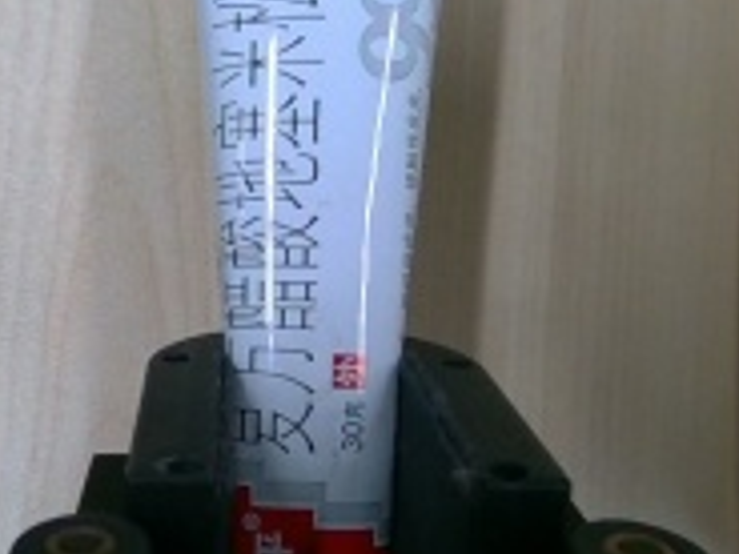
Give the pixel coordinates of the tube. If something is missing from the image, reply "none".
(315, 162)

Estimate the true distance between point (279, 427) and point (34, 182).
around 0.088 m

